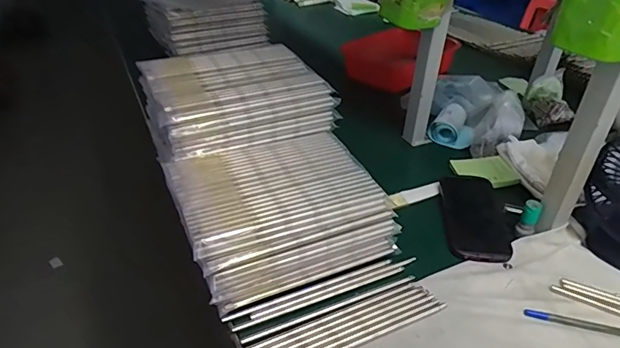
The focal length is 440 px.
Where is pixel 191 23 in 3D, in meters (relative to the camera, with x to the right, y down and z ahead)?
(-0.292, -0.373, 1.099)

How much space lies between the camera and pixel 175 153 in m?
0.580

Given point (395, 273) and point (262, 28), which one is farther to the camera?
point (262, 28)

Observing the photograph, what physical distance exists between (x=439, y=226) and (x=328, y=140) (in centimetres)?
20.4

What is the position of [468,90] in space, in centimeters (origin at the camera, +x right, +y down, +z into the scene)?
(31.9, -16.8, 89.5)

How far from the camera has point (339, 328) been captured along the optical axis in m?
0.502

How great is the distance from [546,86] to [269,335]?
79.5cm

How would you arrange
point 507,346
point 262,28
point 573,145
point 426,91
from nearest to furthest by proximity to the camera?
point 507,346 → point 573,145 → point 426,91 → point 262,28

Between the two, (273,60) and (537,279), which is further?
(273,60)

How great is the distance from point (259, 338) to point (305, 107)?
0.316m

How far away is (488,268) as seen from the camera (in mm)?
579

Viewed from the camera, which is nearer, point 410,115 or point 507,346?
point 507,346

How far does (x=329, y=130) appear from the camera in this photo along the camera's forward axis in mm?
672

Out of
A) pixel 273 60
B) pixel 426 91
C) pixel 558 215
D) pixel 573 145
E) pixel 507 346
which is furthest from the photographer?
pixel 426 91

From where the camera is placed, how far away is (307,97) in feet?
2.087

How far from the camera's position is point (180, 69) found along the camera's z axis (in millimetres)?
652

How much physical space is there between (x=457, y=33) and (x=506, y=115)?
2.244 ft

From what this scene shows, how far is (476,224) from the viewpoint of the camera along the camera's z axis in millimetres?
643

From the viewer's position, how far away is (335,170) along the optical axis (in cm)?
59.8

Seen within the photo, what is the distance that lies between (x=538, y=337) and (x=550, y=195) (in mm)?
194

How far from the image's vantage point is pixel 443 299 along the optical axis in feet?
1.766

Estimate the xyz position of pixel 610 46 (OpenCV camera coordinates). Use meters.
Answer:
(0.282, -0.120, 0.418)

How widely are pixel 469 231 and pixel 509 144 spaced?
22.1 cm
